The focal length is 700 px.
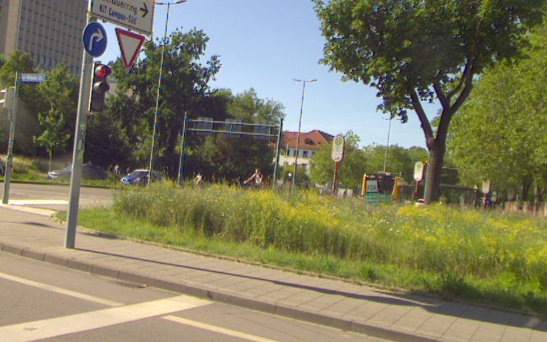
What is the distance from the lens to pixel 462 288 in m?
11.6

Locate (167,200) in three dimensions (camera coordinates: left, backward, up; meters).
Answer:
(2.40, -15.47, -0.64)

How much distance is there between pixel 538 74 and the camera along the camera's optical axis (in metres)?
41.6

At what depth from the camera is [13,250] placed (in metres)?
11.2

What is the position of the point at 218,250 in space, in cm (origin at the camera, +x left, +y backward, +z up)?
(105, -1315, -145)

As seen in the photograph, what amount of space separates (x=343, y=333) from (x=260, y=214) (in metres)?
6.22

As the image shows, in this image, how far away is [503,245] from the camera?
1316cm

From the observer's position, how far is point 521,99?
4946 centimetres

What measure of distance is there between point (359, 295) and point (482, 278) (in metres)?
3.10

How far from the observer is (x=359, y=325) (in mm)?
8907

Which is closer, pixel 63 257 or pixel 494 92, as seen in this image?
pixel 63 257

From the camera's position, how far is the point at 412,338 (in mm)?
8697

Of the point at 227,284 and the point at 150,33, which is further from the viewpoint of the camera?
the point at 150,33

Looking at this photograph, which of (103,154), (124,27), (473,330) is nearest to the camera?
(473,330)

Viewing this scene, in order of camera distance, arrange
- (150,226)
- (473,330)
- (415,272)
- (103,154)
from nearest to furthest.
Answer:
(473,330) < (415,272) < (150,226) < (103,154)

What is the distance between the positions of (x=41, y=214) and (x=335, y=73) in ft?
48.7

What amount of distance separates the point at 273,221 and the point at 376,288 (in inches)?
134

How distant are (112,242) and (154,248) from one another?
839 millimetres

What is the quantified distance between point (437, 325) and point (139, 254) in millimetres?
5256

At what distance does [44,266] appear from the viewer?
34.1 ft

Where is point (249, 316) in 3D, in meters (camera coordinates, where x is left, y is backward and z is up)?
(0.32, -8.84, -1.77)

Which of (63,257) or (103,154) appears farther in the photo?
(103,154)

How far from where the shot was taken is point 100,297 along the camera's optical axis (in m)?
8.54
